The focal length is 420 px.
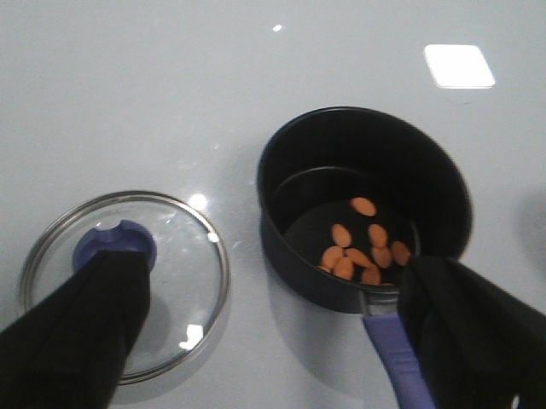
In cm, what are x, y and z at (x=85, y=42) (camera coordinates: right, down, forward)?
(-23.3, -17.8, 52.3)

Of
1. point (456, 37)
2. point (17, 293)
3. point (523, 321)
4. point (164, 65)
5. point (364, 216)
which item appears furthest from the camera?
point (456, 37)

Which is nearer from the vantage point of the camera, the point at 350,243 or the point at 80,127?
the point at 350,243

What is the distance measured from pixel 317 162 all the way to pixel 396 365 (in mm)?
224

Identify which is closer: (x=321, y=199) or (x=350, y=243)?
(x=350, y=243)

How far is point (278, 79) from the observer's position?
1.689ft

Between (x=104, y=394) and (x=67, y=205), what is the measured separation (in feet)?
1.20

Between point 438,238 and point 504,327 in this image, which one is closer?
point 504,327

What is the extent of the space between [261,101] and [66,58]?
0.24 metres

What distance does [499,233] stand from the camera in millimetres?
422

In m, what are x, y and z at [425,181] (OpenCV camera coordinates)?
(0.136, -0.003, 0.377)

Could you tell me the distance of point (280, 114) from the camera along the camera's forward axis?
48.4cm

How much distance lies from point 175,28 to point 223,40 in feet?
0.21

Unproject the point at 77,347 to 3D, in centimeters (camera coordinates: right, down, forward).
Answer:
(-3.4, 2.8, 7.2)

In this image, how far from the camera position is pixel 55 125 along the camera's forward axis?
1.477 ft

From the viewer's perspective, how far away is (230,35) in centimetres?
55.2

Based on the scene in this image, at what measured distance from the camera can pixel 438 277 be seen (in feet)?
0.31

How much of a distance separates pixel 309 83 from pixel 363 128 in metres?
0.15

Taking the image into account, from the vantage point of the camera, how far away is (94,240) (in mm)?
328

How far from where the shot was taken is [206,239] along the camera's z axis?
39.3cm

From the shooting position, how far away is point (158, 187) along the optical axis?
0.42 meters

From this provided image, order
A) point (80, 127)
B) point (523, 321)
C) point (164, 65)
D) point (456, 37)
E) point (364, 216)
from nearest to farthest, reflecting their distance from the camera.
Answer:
point (523, 321)
point (364, 216)
point (80, 127)
point (164, 65)
point (456, 37)

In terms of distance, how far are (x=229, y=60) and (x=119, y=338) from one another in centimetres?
48.2
